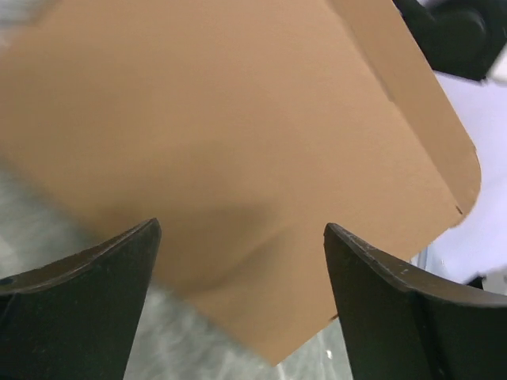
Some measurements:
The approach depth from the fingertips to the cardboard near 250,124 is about 6.3 cm.
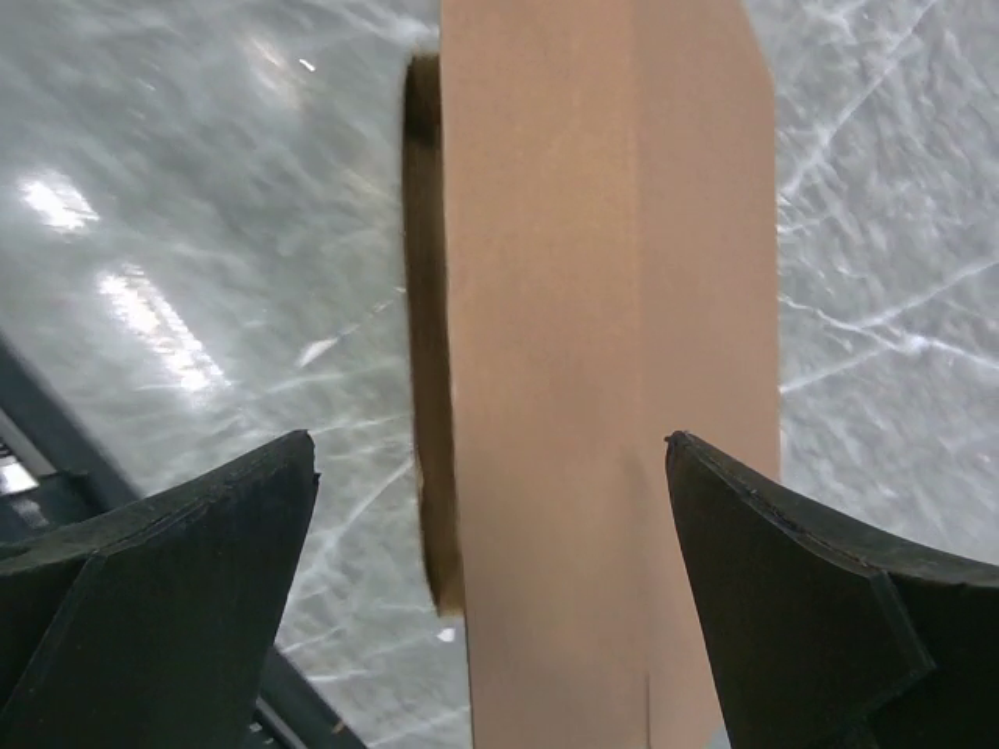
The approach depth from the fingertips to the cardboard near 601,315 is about 3.2 cm.
